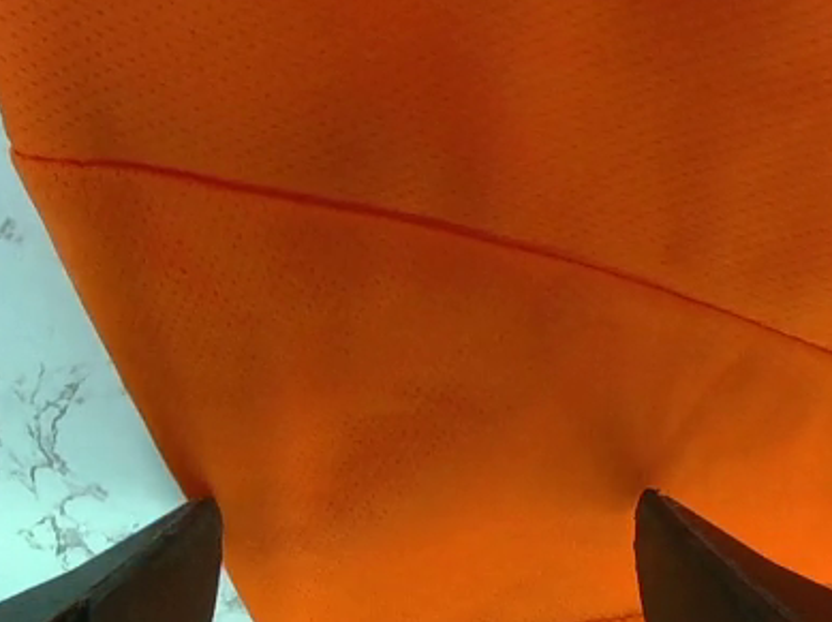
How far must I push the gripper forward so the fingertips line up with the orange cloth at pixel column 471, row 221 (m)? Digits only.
0.019
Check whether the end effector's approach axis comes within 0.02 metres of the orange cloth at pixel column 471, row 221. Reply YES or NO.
NO
